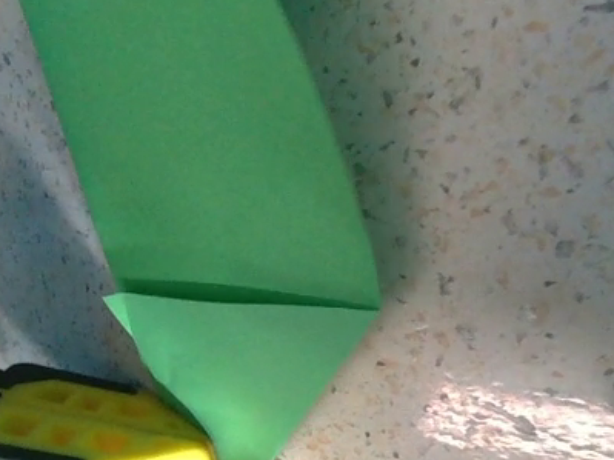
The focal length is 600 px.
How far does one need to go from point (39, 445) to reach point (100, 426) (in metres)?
0.02

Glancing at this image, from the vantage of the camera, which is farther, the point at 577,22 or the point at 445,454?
the point at 445,454

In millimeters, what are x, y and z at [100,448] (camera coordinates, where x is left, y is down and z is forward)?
(55, 59, 163)

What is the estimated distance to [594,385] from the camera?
3.94 inches

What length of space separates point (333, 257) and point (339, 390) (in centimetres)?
3.8

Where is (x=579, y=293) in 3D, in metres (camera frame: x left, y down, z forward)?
(-0.047, 0.011, 0.100)

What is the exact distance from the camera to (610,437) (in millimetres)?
99

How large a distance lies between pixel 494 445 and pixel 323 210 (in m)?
0.06

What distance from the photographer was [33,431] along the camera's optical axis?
0.17 meters

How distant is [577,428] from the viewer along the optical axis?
103 millimetres

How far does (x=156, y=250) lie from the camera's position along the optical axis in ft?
0.52

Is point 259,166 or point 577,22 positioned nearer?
point 577,22

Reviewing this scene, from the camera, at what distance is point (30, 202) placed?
0.23 m

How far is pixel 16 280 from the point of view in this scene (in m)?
0.25

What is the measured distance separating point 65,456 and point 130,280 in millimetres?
48

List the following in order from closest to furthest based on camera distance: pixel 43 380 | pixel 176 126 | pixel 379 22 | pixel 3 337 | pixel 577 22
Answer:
pixel 577 22, pixel 379 22, pixel 176 126, pixel 43 380, pixel 3 337

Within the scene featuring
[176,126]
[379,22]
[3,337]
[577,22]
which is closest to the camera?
[577,22]

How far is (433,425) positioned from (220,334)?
0.06 metres

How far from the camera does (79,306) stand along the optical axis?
221mm

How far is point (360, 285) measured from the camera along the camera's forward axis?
0.12 m

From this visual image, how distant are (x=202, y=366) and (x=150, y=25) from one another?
3.27 inches

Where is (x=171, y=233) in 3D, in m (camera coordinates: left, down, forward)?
(0.033, 0.001, 0.153)

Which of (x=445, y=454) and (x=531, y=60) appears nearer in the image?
(x=531, y=60)
